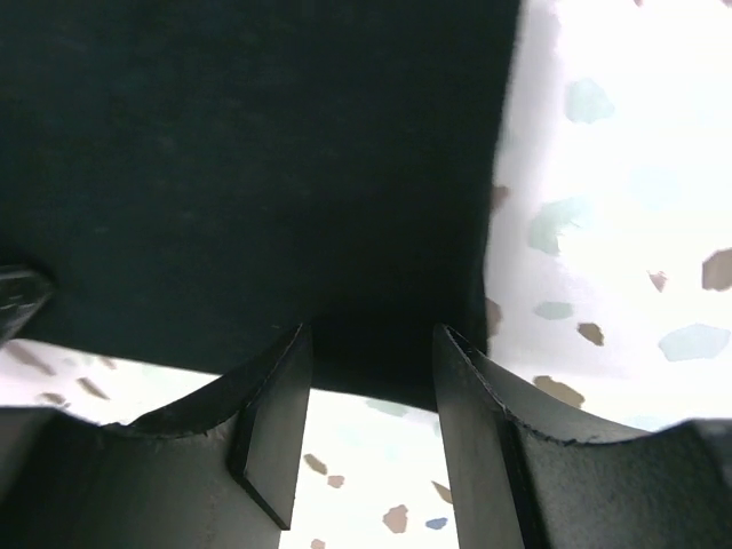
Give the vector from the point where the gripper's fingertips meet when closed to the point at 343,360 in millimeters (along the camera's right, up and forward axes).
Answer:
(-11, -13, 25)

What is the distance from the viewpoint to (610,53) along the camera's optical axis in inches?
4.56

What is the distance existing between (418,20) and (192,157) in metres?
0.088

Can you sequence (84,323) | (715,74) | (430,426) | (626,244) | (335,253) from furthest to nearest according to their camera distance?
(84,323) → (430,426) → (335,253) → (626,244) → (715,74)

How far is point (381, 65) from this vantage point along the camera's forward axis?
0.130m

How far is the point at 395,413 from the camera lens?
0.602 ft

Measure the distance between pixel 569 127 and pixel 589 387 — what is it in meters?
0.089

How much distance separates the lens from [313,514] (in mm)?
223

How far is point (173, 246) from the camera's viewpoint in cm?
17.5

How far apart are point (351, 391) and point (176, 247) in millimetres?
89

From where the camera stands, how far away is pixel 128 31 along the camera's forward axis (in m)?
0.143

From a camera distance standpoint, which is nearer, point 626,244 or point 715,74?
point 715,74

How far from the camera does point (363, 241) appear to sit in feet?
0.503

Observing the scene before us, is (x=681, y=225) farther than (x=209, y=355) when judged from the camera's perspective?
No

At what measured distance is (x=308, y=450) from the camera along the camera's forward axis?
20.4 cm

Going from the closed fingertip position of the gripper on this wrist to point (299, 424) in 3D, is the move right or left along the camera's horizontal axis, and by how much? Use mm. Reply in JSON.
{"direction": "left", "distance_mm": 19}

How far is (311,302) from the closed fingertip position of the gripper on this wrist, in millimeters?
31

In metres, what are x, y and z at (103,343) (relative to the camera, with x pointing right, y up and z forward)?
(-0.127, -0.029, 0.208)

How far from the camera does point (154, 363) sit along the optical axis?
0.205 meters

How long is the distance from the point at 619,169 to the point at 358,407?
12.8cm

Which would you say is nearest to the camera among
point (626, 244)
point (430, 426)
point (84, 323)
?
point (626, 244)

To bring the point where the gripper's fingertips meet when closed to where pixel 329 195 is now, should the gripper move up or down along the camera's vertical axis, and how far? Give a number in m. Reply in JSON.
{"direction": "up", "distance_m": 0.047}

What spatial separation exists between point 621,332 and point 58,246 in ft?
0.725

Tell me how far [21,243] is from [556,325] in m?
0.219

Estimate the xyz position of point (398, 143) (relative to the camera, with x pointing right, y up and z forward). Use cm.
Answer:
(0.7, 4.2, 13.8)

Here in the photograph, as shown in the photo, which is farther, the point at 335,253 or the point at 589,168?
the point at 335,253

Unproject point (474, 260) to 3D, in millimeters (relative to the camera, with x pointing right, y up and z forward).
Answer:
(32, 7, 146)
